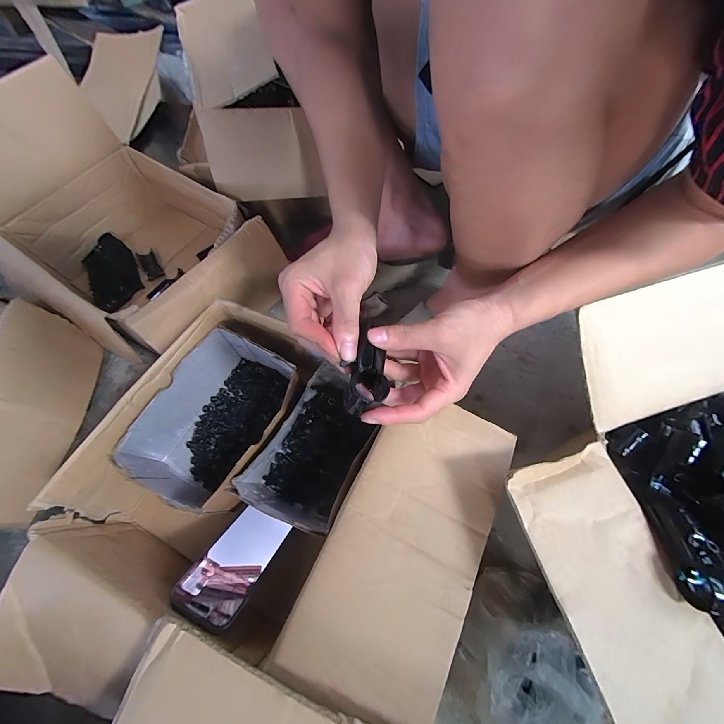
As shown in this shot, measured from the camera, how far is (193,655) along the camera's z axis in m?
0.246

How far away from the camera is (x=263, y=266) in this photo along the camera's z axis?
1.755 ft

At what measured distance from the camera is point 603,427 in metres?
0.332

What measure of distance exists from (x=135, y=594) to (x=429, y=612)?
0.274 meters

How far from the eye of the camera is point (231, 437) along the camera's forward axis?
457 mm

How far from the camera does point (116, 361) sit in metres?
0.564

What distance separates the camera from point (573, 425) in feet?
1.483

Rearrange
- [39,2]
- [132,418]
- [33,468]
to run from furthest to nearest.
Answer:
[39,2], [33,468], [132,418]

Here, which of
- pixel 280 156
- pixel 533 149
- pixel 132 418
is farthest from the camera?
pixel 280 156

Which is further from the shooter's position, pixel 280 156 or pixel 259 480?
pixel 280 156

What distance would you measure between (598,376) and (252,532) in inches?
16.89

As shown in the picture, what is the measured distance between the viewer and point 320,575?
0.282m

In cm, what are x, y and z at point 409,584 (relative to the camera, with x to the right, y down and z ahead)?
(4.3, 20.1, 28.3)

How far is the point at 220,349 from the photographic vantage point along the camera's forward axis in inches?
18.49

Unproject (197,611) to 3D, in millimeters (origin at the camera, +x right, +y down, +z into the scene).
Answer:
(-159, 242, 303)

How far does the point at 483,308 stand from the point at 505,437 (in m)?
0.159

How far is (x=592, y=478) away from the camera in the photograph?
0.298 m

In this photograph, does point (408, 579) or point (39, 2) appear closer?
point (408, 579)

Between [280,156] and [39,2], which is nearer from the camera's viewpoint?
[280,156]

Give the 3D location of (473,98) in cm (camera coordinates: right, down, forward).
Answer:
(5.9, -13.9, 16.5)

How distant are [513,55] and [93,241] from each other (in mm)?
795

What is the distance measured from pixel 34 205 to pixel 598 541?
36.83 inches

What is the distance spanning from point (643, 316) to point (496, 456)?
0.211 metres
